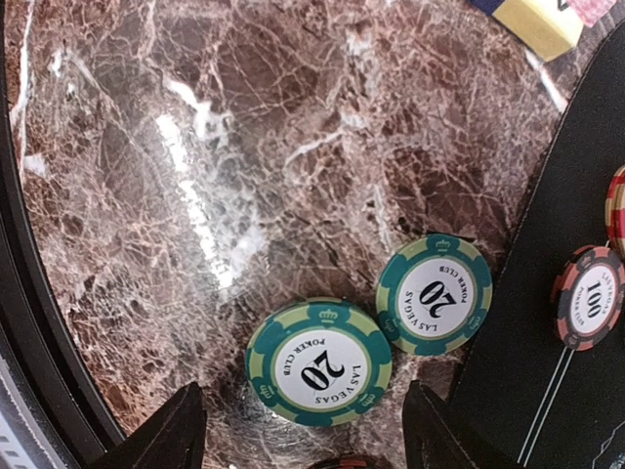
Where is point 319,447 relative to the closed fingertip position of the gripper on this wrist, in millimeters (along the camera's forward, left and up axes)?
(14, -6, -27)

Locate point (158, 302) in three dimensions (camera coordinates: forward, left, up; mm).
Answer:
(104, 49, -23)

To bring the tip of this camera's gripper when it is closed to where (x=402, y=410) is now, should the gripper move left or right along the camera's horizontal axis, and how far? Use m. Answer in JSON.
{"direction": "right", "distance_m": 0.032}

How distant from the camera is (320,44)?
0.304 feet

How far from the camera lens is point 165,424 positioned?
6.8cm

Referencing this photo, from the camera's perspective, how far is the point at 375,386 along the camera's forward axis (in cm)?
8.7

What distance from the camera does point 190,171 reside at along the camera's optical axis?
9.9cm

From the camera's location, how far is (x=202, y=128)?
0.318 feet

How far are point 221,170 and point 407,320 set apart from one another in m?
0.073

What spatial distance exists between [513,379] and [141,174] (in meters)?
0.150

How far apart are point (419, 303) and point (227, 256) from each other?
0.061 m

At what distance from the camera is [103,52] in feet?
0.311

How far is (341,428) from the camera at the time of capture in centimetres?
10.6

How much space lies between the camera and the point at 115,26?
0.093 metres

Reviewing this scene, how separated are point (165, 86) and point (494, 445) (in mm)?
183

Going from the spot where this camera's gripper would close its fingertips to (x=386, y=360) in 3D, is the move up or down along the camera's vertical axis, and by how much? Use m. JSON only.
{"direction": "up", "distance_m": 0.018}

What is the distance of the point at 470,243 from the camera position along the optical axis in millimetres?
98

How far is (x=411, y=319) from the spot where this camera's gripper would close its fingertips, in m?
0.042

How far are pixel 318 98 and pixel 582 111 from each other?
0.099m

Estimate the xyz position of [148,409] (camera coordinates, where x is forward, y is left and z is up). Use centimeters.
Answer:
(10.9, 6.0, -6.8)

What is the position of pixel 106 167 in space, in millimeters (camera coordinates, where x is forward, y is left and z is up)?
(99, 67, 23)

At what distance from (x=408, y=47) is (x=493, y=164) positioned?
46mm
